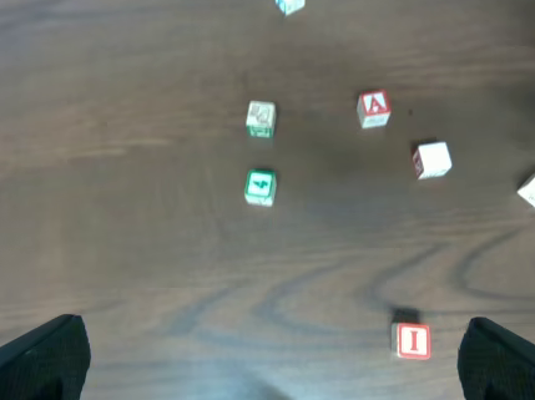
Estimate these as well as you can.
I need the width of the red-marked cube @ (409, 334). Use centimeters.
4 centimeters
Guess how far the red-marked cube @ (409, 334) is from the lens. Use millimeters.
390 millimeters
